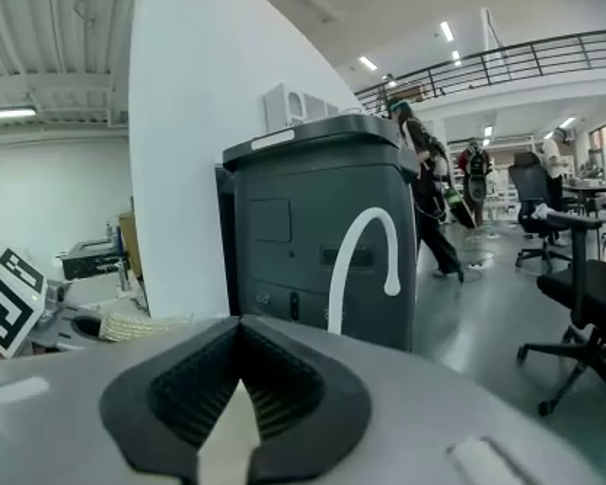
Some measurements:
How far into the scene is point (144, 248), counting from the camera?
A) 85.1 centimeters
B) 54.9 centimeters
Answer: B
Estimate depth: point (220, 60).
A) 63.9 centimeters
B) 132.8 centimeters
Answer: B
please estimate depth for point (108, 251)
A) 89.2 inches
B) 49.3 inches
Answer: B
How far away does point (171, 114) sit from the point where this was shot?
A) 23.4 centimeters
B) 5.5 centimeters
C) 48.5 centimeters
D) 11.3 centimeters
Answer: C
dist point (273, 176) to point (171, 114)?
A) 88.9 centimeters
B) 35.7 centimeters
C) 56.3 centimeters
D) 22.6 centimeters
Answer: B
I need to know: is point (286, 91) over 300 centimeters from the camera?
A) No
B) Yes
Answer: A
